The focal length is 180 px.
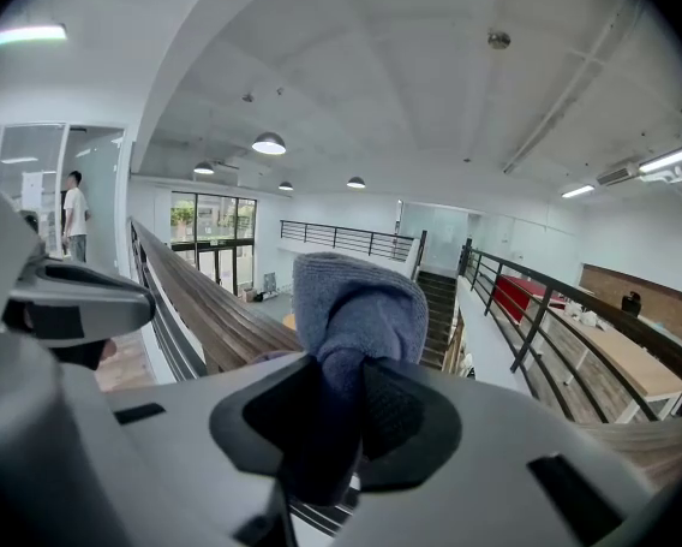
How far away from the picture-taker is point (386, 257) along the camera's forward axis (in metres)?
6.55

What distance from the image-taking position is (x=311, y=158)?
5666 mm

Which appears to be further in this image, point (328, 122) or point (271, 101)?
point (328, 122)

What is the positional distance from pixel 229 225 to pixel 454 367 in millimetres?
8727

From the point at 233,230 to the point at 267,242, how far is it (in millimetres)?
1786

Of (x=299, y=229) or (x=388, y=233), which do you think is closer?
(x=388, y=233)

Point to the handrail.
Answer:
(196,305)

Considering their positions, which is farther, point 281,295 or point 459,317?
point 281,295

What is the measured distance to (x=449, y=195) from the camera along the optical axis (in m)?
5.02

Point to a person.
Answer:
[73, 213]

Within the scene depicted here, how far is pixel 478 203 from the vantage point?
4658 millimetres

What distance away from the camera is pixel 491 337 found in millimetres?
1929

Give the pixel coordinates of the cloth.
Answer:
[358, 305]

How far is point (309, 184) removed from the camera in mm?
6960

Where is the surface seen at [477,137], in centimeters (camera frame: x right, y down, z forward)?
(327.3, -317.8, 310.9)

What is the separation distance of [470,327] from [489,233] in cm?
462.6

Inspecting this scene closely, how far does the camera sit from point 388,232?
6.54 m

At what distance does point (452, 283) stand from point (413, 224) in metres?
3.12

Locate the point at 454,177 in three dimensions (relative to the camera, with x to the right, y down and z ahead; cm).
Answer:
(353.8, -294.0, 472.9)

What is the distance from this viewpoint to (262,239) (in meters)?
8.16
